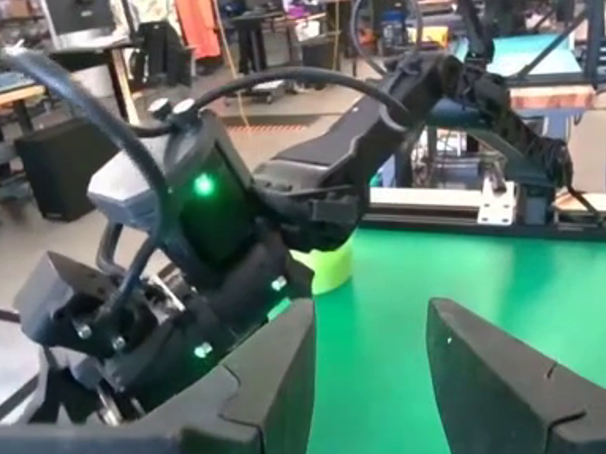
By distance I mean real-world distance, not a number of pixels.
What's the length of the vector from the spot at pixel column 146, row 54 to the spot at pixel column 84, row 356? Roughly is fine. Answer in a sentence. The spot at pixel column 146, row 54 and the spot at pixel column 84, row 356 are 498 cm apart.
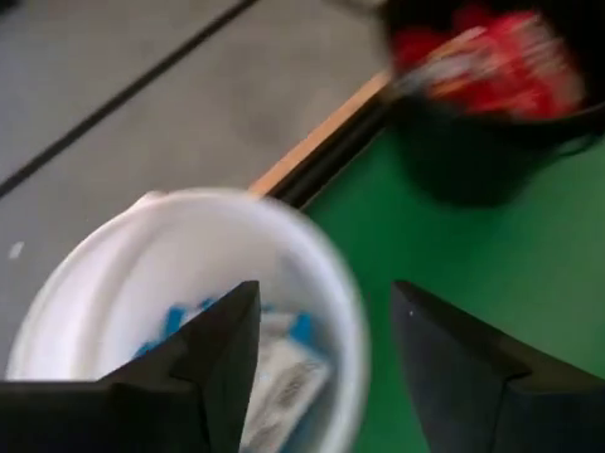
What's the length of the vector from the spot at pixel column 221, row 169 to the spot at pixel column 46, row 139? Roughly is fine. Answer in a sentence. The spot at pixel column 221, row 169 and the spot at pixel column 46, row 139 are 78 cm apart.
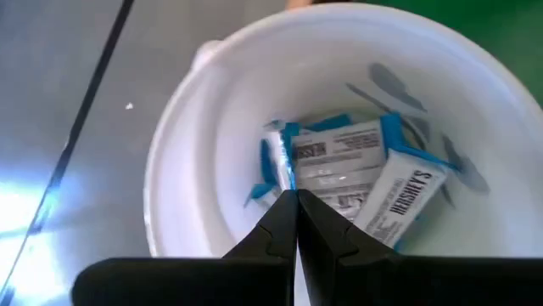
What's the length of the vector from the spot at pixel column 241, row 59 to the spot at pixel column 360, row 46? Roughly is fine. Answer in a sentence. The spot at pixel column 241, row 59 and the spot at pixel column 360, row 46 are 5 cm apart.
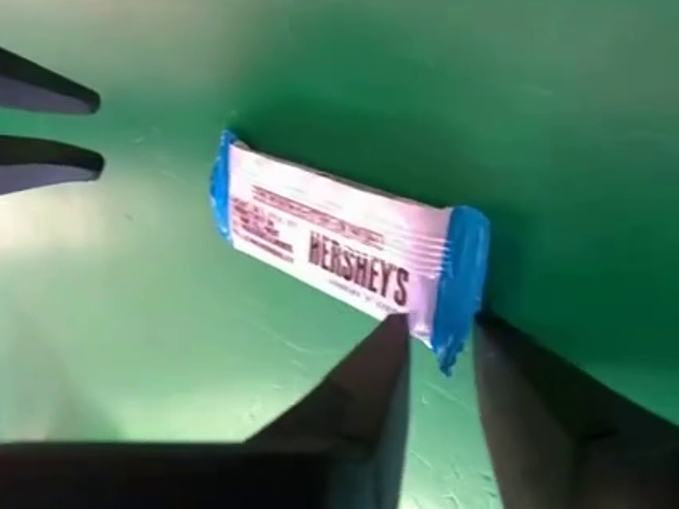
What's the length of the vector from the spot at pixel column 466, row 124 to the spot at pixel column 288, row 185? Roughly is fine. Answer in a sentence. The spot at pixel column 466, row 124 and the spot at pixel column 288, row 185 are 5 cm apart.
